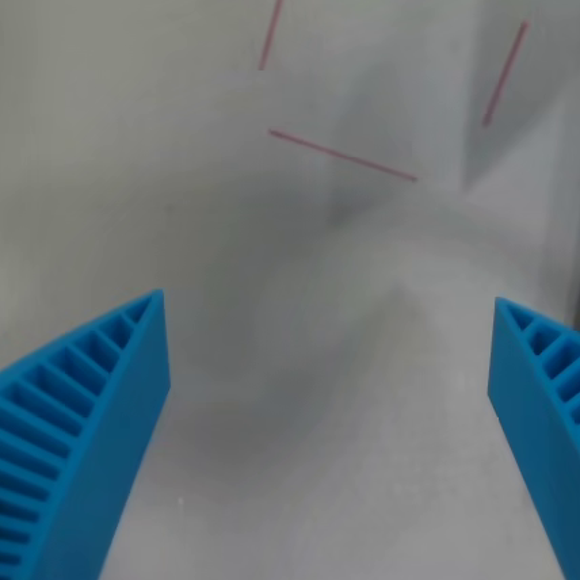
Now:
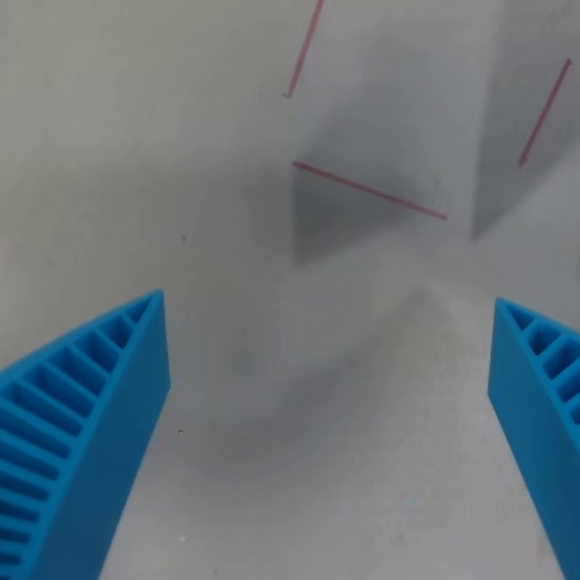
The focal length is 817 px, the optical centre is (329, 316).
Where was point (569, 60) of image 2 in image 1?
[525, 22]
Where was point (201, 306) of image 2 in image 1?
[187, 274]
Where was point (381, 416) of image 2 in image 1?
[364, 375]
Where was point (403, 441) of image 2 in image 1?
[386, 398]
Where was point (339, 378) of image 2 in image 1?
[322, 339]
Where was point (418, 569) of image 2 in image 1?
[406, 523]
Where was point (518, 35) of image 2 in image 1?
[475, 1]
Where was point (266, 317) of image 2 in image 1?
[249, 282]
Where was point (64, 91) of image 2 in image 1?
[48, 71]
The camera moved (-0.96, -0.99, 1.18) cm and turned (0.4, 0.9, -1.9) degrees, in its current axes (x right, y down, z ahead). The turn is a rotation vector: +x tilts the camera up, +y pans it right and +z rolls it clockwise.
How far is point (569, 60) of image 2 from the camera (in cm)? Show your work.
Match in image 1: (525, 22)
Lens distortion: small
Without the rotation = (525, 22) rotated by (-0.4, -0.9, 1.9) degrees = (520, 36)
Disparity in x = 520 - 569 = -49 px
Pixels from centre = 520 - 329 = 191 px
Depth = (focal length * move right - pixels from centre * move ahead) / disparity = (817 * (-0.96) - 191 * 1.18) / (-49) = (-784.32 - 225.38) / (-49) = -1009.7 / (-49) = 20.6 cm
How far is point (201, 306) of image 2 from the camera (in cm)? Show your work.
Match in image 1: (187, 274)
Lens distortion: small
Without the rotation = (187, 274) rotated by (-0.4, -0.9, 1.9) degrees = (175, 275)
Disparity in y = 275 - 306 = -31 px
Pixels from centre = 275 - 316 = -41 px
Depth = (focal length * move down - pixels from centre * move ahead) / disparity = (817 * (-0.99) - (-41) * 1.18) / (-31) = (-808.83 - (-48.38)) / (-31) = -760.45 / (-31) = 24.5 cm
